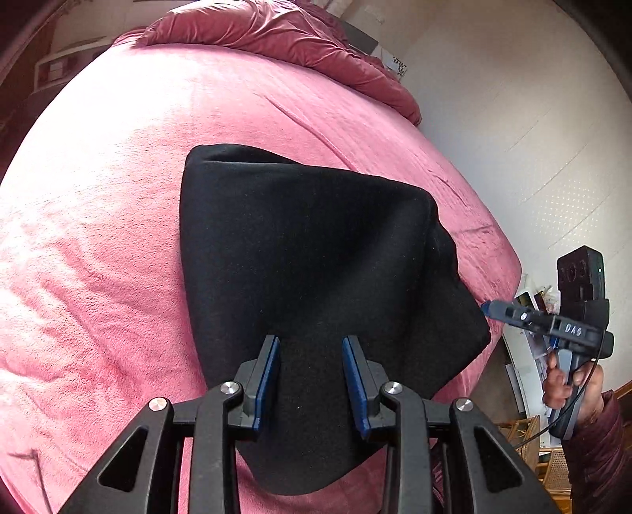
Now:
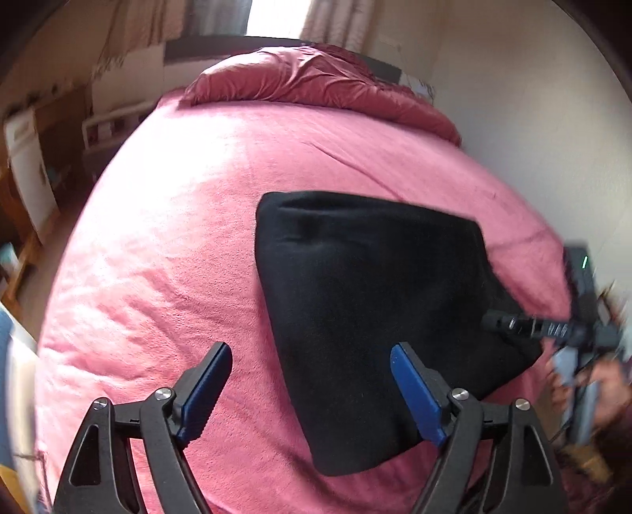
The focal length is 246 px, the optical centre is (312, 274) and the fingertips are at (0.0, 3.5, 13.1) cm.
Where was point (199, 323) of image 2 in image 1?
[114, 309]
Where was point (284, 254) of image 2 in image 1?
[208, 221]
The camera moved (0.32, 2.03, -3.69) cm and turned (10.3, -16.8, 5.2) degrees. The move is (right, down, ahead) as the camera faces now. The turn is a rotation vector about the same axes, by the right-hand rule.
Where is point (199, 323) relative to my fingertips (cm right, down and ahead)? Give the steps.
Match in image 1: (114, 309)
Lens distortion: too large to triangulate
Estimated depth ~ 20.1 cm
Right of the camera ~ -10.1 cm
Down from the camera ~ 4.4 cm
From the fingertips = (right, down, depth) - fingertips = (-10.1, 4.4, 20.1) - (0.0, 3.5, 13.1) = (-10.1, 0.9, 7.0) cm
Between the fingers? no
